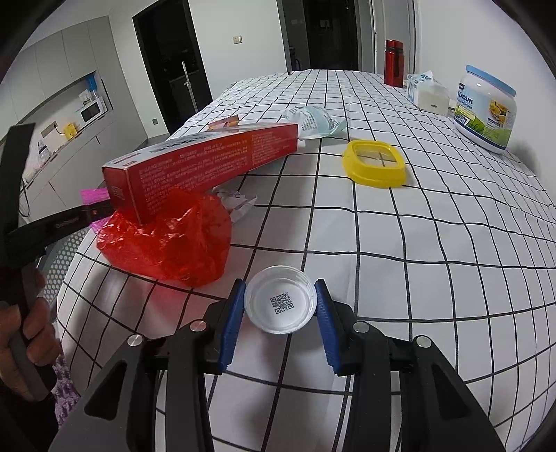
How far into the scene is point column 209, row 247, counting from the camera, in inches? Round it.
5 in
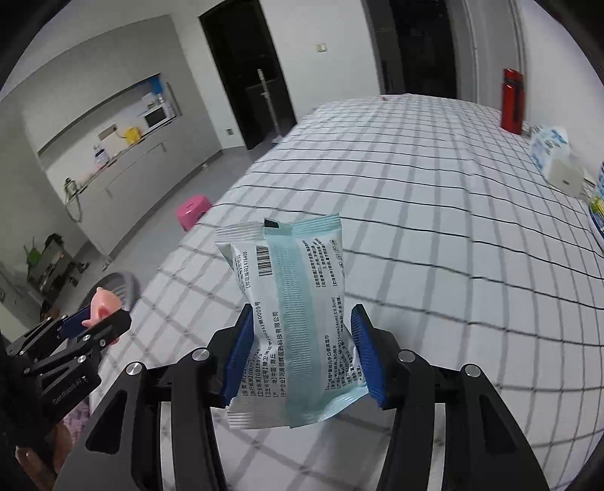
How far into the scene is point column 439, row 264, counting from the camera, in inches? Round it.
7 in
